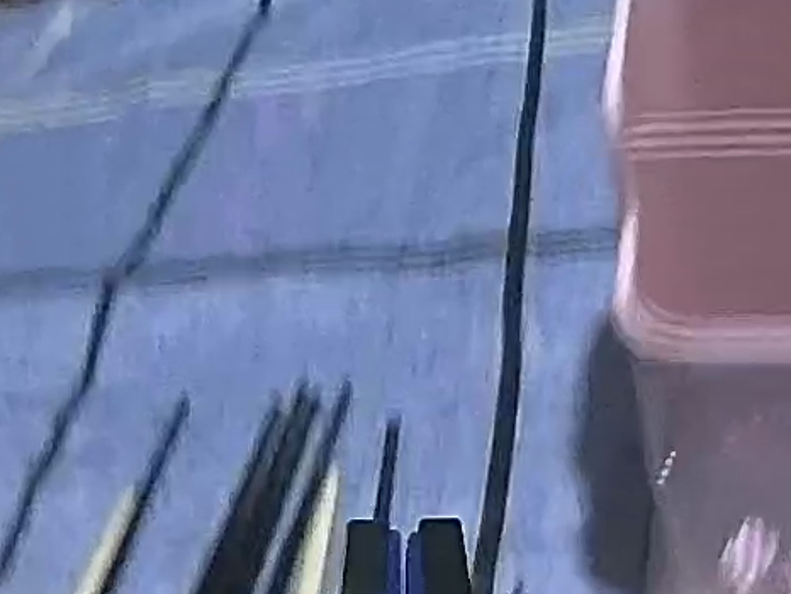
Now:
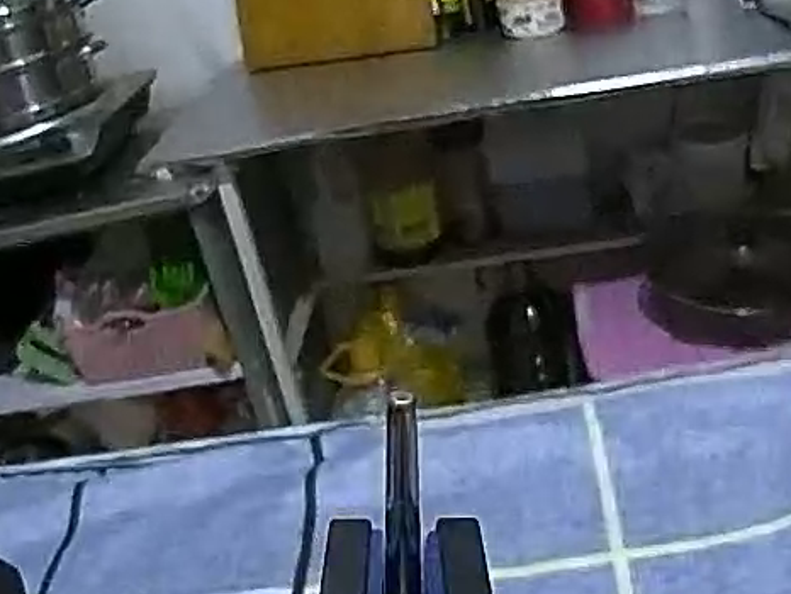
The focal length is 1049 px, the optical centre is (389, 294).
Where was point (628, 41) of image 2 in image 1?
out of view
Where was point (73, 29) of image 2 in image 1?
out of view
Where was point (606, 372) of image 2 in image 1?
out of view
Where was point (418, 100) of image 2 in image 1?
out of view
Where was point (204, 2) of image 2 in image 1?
out of view
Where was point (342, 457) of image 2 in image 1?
out of view
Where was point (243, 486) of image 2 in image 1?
out of view
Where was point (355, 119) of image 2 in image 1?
out of view
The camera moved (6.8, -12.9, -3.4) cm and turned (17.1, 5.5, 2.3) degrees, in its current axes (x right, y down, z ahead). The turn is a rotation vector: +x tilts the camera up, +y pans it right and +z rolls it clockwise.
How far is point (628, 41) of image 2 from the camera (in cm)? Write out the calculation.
Same point in image 1: out of view, so can't triangulate
Estimated depth ≈ 136.4 cm
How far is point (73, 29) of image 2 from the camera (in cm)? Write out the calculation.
Same point in image 1: out of view, so can't triangulate
Estimated depth ≈ 143.1 cm
